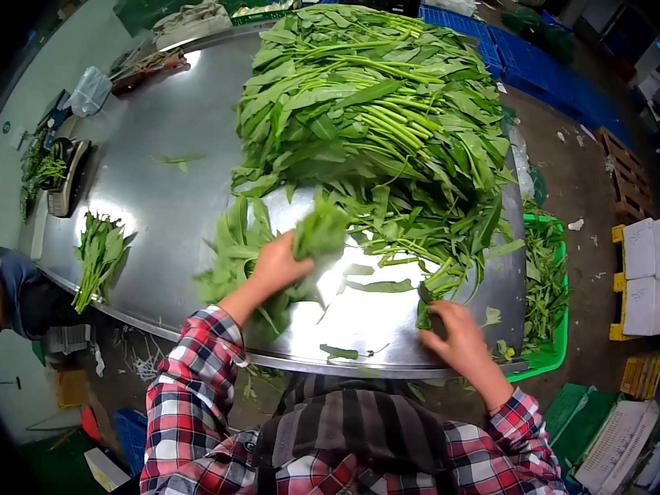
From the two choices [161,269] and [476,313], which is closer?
[476,313]

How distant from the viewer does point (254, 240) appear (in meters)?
0.511

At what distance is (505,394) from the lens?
256mm

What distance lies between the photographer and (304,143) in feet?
1.266

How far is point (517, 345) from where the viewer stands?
1.395ft

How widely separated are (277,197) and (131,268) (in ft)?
1.516

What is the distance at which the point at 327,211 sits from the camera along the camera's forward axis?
0.395 meters

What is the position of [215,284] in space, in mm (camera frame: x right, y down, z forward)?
(-225, 71, 459)

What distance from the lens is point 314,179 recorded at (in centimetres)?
53.1

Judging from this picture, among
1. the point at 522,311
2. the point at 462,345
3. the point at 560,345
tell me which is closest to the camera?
the point at 462,345

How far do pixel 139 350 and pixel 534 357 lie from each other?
2.127m

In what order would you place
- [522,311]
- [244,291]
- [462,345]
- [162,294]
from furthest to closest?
[162,294] > [522,311] > [244,291] > [462,345]

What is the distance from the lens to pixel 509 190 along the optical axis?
50.0cm

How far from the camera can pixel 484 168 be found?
32.7 cm

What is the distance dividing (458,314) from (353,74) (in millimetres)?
413

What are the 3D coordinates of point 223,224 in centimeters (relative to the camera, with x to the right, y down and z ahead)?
(-20.7, -4.5, 46.0)

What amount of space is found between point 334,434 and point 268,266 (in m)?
0.270

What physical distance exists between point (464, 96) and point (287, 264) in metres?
0.410

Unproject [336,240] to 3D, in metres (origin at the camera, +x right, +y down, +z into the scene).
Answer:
(0.011, -0.012, 0.416)

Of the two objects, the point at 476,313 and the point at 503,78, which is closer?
the point at 476,313

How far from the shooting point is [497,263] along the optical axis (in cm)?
47.1

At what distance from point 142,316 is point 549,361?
130.7cm

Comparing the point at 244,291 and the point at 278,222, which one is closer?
the point at 244,291
